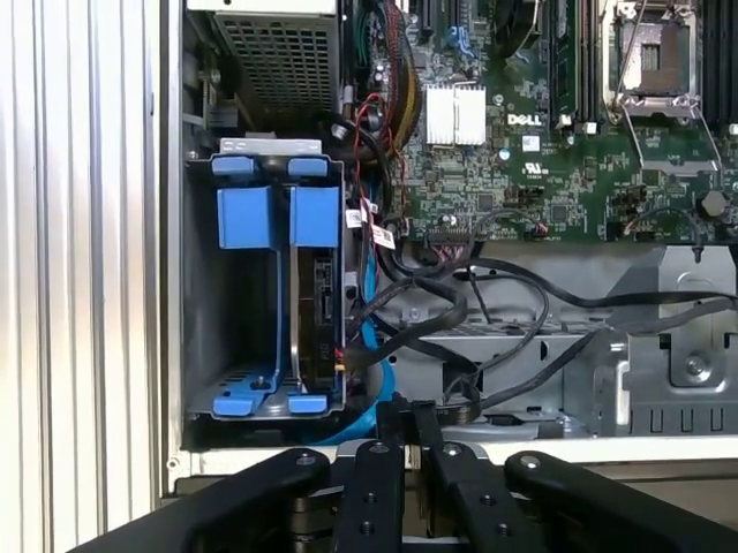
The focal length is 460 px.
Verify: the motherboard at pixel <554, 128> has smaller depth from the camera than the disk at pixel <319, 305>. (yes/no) No
